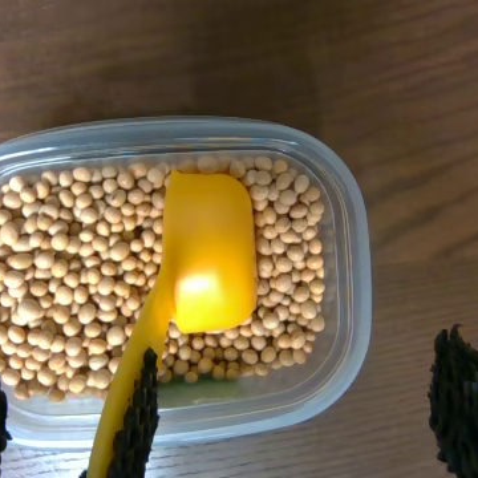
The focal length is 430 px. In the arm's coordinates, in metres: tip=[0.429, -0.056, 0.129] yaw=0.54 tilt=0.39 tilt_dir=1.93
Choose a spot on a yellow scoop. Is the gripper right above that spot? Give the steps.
Yellow scoop: at (209, 252)
Going straight down, the gripper lands at: (192, 325)
Offset right in the picture ≈ 0.005 m
Offset up in the picture ≈ 0.026 m
Picture right, in the arm's axes = (cos(yaw), sin(yaw)) = (cos(0.54), sin(0.54)) = (0.858, 0.514)
Picture up, in the arm's axes = (-sin(yaw), cos(yaw)) = (-0.514, 0.858)
Move = offset right × picture right + offset up × picture up = 0.005 × (0.858, 0.514) + 0.026 × (-0.514, 0.858) = (-0.009, 0.025) m
New position = tip + move = (0.429, -0.056) + (-0.009, 0.025) = (0.420, -0.031) m
Length of the move = √((-0.009)² + 0.025²) = 0.027 m
Lined up (within 0.02 m)? 0.027 ≥ 0.02, so no
